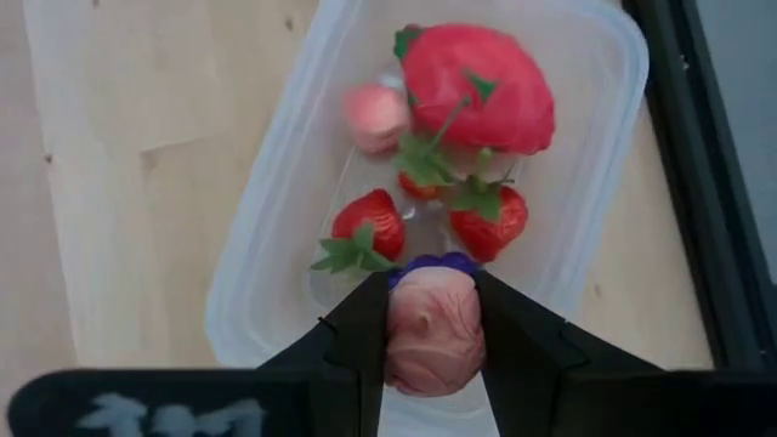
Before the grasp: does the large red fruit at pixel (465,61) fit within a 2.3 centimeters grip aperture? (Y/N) N
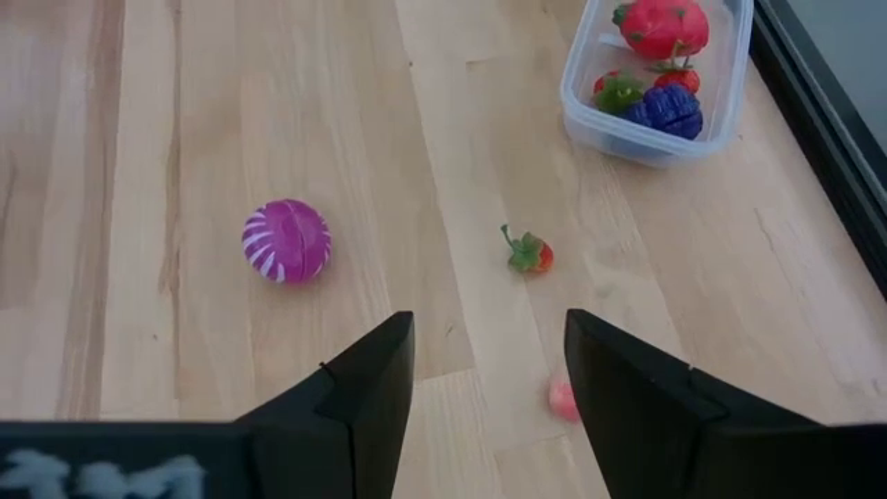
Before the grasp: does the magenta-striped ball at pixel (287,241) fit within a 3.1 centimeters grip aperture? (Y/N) N
